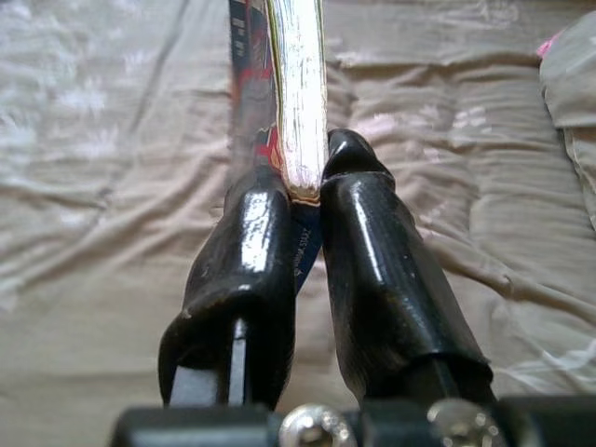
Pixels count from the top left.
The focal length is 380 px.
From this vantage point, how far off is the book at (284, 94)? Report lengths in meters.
0.087 meters
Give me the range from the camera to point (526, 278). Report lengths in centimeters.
36.4 centimeters
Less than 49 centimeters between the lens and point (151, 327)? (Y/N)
Y
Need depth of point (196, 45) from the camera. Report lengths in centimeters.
60.0 centimeters
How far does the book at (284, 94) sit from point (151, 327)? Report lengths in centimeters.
32.2 centimeters
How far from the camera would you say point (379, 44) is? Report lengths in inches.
23.1 inches
